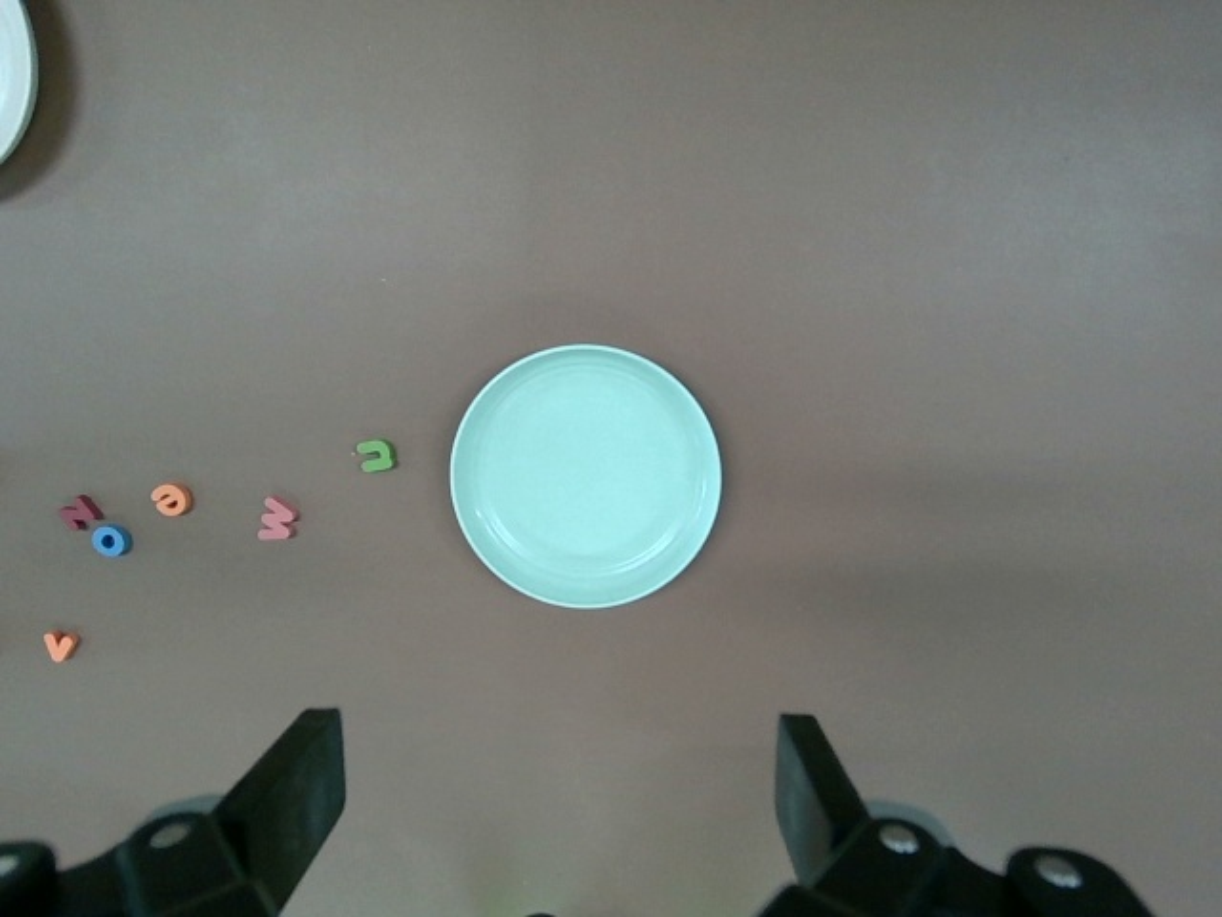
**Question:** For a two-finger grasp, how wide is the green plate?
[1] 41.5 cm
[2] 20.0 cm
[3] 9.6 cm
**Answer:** [2]

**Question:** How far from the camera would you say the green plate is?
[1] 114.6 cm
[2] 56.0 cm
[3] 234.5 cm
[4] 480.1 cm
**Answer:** [2]

